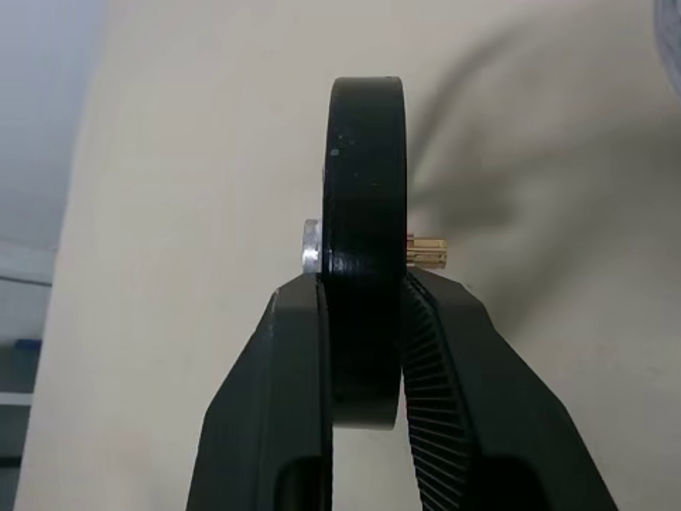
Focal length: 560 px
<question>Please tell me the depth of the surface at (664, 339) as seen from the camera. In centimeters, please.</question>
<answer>11.5 cm</answer>
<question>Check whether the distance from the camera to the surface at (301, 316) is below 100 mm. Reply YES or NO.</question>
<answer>YES</answer>
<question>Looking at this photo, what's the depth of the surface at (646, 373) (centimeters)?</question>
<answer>11.6 cm</answer>
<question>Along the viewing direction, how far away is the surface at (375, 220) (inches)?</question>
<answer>3.7 in</answer>
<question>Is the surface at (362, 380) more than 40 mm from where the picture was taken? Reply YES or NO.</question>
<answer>YES</answer>
